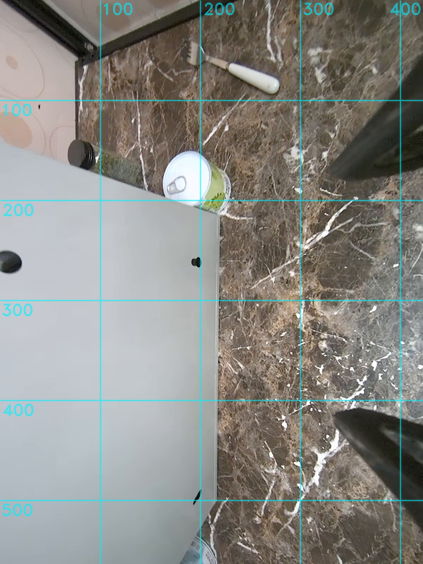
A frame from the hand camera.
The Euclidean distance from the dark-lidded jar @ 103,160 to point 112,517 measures 46.8 cm.
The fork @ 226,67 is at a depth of 35.9 cm.
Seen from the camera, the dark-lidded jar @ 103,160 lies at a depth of 39.0 cm.
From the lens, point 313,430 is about 34.2 cm away.
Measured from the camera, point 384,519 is 30.6 cm away.
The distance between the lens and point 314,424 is 34.1 cm.
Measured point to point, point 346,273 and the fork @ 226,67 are 33.4 cm apart.
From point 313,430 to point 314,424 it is 1.1 cm.
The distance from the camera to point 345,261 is 31.0 cm.
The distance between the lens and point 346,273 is 31.0 cm.
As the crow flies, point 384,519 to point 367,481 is 5.3 cm.
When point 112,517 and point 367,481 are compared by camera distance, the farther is point 367,481.
